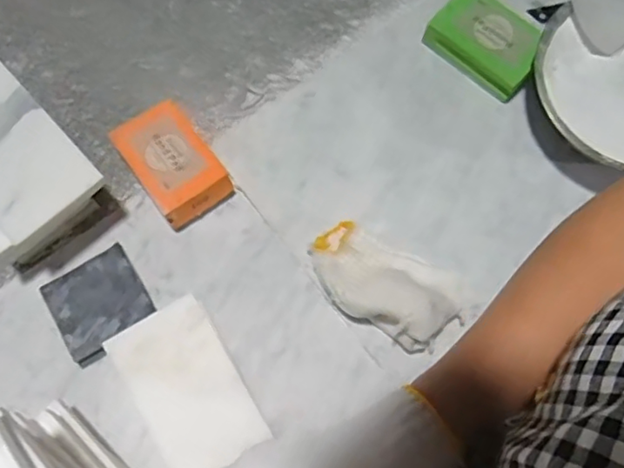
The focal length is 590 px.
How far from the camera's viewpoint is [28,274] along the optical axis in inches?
18.44

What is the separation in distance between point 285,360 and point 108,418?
0.457 ft

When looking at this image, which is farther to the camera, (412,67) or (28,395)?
(412,67)

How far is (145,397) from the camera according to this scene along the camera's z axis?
42.3 centimetres

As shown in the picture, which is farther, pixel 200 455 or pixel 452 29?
pixel 452 29

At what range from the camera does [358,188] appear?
0.501 m

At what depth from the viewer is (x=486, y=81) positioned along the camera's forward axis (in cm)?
52.2

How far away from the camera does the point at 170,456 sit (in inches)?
16.15

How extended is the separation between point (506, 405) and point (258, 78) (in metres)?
0.364

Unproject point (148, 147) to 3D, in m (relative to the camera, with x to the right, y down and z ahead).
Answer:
(-0.131, -0.069, 0.471)

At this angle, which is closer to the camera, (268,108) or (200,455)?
(200,455)

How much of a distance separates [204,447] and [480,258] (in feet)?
0.866

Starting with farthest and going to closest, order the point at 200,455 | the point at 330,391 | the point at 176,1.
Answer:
the point at 176,1 → the point at 330,391 → the point at 200,455

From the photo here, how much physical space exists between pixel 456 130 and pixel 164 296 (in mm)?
288

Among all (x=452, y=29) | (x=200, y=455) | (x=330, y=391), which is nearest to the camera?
(x=200, y=455)

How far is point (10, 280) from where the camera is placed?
18.50 inches

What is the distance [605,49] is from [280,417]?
405 mm

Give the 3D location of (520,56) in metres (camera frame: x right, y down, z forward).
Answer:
(0.176, -0.150, 0.506)

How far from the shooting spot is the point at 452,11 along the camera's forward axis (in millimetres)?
510

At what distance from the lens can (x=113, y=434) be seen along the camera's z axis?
439 millimetres

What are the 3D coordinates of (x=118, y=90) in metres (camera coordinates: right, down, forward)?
(-0.174, -0.129, 0.531)

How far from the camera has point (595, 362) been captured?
221 mm

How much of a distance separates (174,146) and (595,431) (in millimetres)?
368
